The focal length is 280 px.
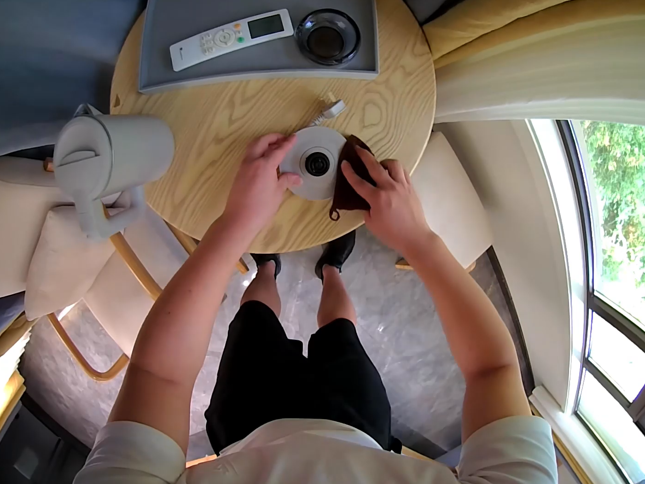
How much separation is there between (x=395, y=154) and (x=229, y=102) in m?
0.291

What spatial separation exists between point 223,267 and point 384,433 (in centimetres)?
51.9

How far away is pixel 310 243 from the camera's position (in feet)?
1.635

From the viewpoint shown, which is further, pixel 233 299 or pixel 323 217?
pixel 233 299

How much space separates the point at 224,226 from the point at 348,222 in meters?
0.219

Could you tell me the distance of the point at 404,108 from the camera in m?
0.430

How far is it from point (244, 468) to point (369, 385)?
18.16 inches

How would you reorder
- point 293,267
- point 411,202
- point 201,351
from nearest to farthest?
point 201,351 < point 411,202 < point 293,267

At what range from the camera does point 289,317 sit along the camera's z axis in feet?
4.566

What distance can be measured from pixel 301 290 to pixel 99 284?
2.986 ft

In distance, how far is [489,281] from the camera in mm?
1542

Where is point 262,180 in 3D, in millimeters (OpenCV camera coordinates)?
(-76, -77, 349)

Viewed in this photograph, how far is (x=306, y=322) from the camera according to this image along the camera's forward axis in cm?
139.3

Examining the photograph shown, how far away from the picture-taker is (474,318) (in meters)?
0.343

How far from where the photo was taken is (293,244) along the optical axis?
49.6cm

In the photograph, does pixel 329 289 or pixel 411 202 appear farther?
pixel 329 289

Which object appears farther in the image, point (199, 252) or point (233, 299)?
point (233, 299)

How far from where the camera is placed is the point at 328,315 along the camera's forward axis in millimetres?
942

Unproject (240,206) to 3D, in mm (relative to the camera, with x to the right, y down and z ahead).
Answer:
(-104, -45, 349)

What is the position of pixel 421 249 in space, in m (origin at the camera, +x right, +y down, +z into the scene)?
(0.140, 0.012, 0.383)

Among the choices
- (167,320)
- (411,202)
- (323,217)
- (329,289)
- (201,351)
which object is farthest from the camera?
(329,289)

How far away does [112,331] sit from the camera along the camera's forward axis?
2.777ft

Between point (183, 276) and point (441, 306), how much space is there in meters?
0.359
